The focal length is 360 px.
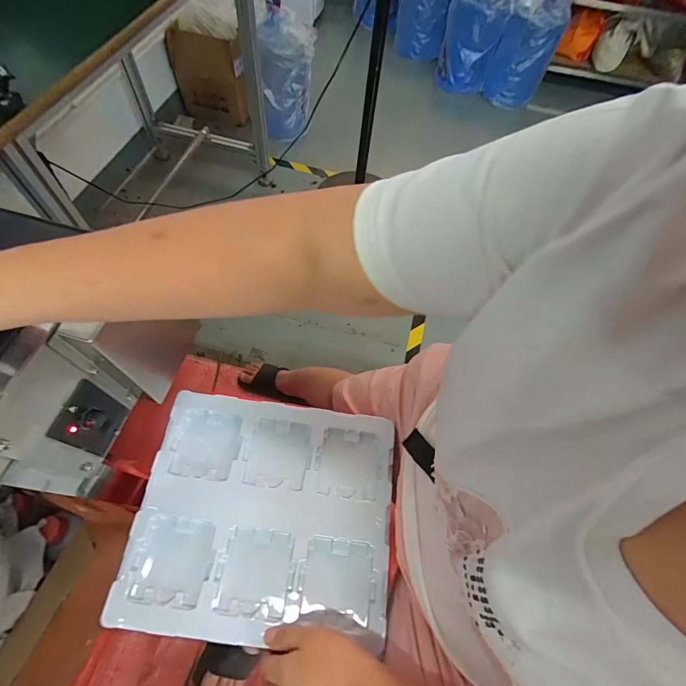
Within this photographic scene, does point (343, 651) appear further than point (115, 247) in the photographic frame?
Yes

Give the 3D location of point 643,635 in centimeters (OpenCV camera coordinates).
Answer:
(13.0, 12.7, 15.8)

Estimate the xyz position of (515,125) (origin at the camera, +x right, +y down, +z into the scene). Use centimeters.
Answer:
(98.5, -124.5, 211.3)

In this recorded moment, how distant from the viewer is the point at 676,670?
0.147 m

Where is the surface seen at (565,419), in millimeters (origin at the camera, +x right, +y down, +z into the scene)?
(103, 36, 171)

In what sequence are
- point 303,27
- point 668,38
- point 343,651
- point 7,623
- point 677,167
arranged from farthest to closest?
1. point 668,38
2. point 303,27
3. point 7,623
4. point 343,651
5. point 677,167

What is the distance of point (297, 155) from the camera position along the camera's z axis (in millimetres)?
1678

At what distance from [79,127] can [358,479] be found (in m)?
1.476

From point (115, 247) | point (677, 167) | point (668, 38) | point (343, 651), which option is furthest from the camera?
point (668, 38)

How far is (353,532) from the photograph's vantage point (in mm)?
463

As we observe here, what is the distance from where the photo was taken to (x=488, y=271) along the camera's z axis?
17.9cm

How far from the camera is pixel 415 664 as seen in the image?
0.377 metres

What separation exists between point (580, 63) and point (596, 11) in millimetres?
216

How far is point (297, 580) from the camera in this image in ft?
1.438

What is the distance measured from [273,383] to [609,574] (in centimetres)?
94.9

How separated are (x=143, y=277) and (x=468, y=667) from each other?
0.414 meters

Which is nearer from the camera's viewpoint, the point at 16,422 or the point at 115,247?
the point at 115,247

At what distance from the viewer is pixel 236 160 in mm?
1418

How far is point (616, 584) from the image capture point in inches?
6.82

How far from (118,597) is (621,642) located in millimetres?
477

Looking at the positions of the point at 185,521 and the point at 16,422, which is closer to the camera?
the point at 16,422

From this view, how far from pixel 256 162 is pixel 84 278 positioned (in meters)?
1.417

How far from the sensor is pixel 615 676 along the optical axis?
15.6 cm
